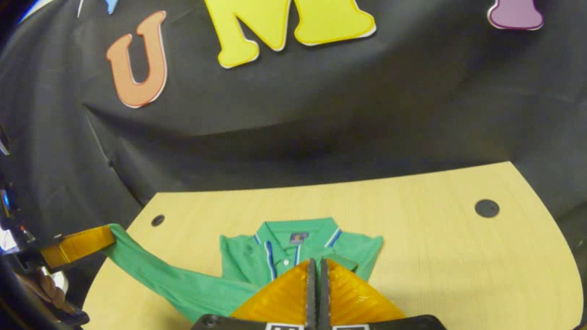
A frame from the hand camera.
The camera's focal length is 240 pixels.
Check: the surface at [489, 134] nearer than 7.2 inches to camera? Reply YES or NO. NO.
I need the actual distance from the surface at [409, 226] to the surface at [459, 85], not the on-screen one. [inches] Approx. 12.4 inches.
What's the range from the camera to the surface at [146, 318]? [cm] Approx. 29.2 centimeters.
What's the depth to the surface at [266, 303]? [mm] Approx. 89 millimeters.
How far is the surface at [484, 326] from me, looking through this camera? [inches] Approx. 5.9 inches.
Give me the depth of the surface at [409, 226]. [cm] Approx. 35.4 centimeters.
